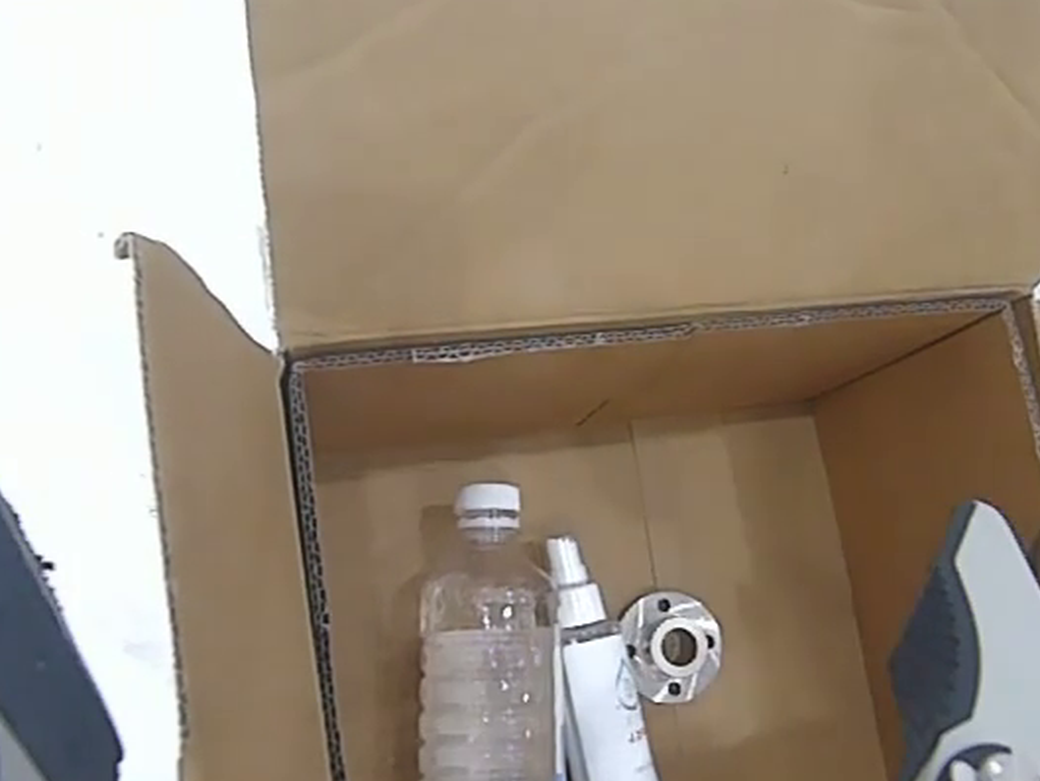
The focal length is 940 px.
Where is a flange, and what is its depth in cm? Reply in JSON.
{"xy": [671, 640], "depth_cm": 48.0}
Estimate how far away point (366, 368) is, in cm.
32.5
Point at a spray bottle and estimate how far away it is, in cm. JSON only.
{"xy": [608, 732], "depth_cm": 43.5}
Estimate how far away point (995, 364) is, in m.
0.392
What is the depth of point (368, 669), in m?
0.444
